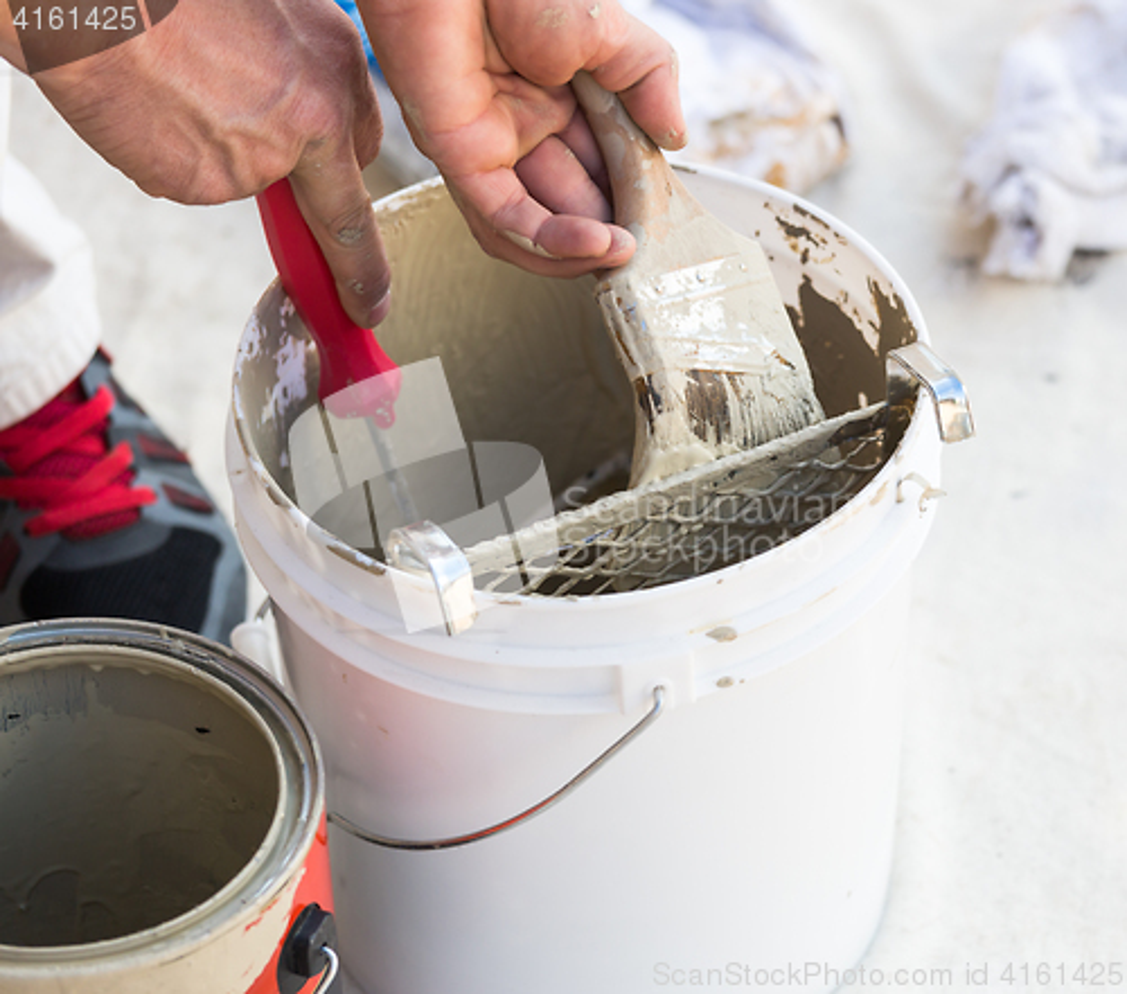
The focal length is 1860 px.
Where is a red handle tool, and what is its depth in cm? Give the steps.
Position in the image: (327, 318)
Edges: (267, 188), (382, 427)
Size in the image = √((382 - 267)² + (427 - 188)²) = 265 px
True size ≈ 9.8 cm
Depth = focal length · true size / size in the image = 1860 · 9.8 / 265 = 68.8 cm
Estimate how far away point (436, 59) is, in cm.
61.6
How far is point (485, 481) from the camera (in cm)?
81.1
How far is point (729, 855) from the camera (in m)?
0.63
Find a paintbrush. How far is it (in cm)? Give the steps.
Position in the image: (690, 312)
Edges: (587, 73), (740, 447)
Size in the image = √((740 - 587)² + (447 - 73)²) = 404 px
True size ≈ 14.2 cm
Depth = focal length · true size / size in the image = 1860 · 14.2 / 404 = 65.4 cm
